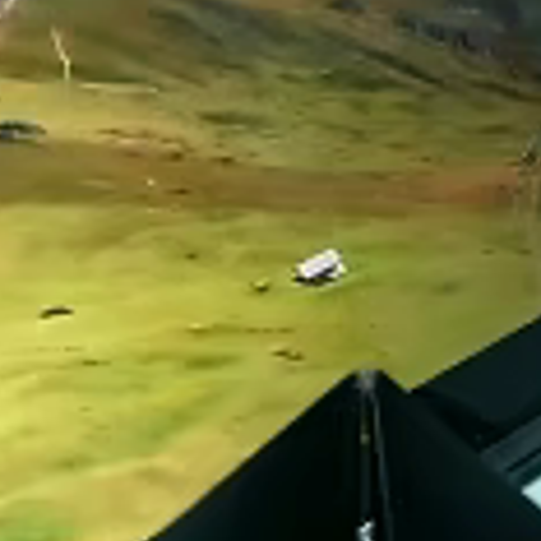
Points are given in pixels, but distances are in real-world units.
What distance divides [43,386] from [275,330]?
0.09 m

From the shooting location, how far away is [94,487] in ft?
1.34

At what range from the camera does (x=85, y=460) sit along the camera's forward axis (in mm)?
409

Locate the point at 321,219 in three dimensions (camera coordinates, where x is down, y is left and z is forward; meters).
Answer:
(-0.021, -0.021, 0.462)

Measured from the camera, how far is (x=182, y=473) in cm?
42.1

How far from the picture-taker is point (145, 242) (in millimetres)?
430

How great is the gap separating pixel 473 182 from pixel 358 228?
0.07 meters

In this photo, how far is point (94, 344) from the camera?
0.42 meters

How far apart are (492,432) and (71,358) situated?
189mm

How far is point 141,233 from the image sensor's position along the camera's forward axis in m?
0.43

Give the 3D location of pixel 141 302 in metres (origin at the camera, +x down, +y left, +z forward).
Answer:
(0.012, 0.049, 0.425)

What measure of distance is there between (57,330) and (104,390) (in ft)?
0.09

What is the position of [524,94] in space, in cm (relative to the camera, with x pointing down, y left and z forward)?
(-8.3, -12.0, 51.7)

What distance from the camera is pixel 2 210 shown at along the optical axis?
41.2cm

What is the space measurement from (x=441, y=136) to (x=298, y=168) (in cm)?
7.5

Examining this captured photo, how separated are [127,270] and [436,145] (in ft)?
0.51

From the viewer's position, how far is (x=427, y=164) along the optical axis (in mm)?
489

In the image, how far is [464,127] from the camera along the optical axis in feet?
1.64
